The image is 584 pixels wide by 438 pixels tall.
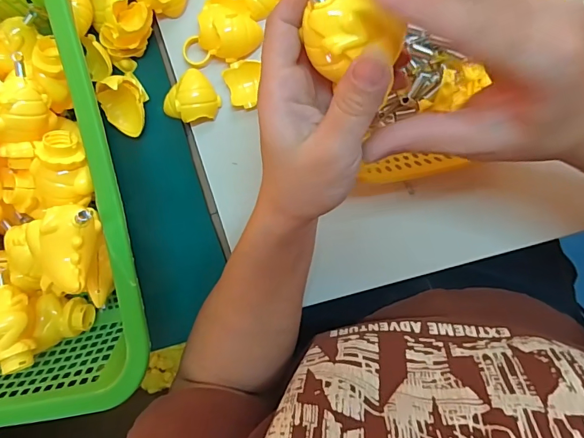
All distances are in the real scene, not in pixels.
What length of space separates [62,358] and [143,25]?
0.968ft

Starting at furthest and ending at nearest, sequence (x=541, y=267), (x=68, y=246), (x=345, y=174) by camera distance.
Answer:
(x=541, y=267) > (x=68, y=246) > (x=345, y=174)

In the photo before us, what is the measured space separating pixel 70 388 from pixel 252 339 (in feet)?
0.484

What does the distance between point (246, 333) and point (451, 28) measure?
0.233 metres

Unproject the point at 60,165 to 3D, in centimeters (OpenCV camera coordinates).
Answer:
(-16.4, -3.8, 27.3)

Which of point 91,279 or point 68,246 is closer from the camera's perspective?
point 68,246

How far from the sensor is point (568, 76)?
17.8 centimetres

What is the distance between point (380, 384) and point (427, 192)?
16.3 centimetres

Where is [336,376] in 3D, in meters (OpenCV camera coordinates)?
(0.026, 0.099, 0.288)

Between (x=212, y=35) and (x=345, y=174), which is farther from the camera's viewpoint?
(x=212, y=35)

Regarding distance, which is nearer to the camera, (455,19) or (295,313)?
(455,19)

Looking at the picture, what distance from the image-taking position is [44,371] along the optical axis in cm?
34.9

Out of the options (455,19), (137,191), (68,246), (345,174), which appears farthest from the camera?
(137,191)

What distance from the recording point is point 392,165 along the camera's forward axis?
1.030 feet

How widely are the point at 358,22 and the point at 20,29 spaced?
0.957 ft

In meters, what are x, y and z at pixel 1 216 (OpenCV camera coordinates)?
(-0.234, -0.002, 0.310)

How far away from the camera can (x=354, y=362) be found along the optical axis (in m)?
0.302

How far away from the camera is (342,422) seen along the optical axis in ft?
0.870

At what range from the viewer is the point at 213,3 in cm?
32.8

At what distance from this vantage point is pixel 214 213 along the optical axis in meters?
0.380

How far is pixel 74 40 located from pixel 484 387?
0.345 metres

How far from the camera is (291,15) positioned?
19.9 cm

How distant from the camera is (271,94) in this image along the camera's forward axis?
0.680 ft
